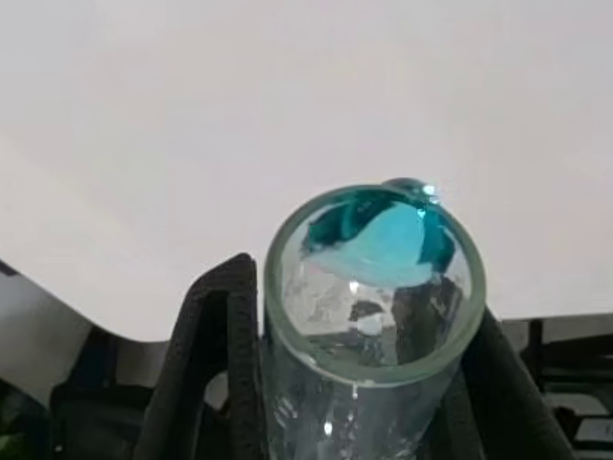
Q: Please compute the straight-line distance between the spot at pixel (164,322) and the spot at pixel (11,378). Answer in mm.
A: 1919
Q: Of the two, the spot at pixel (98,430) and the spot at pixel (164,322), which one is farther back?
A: spot at pixel (98,430)
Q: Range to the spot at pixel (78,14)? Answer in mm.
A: 305
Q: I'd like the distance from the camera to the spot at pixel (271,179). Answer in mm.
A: 344
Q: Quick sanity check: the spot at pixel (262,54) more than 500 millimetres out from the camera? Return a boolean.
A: false
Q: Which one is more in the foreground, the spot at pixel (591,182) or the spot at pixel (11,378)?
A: spot at pixel (591,182)
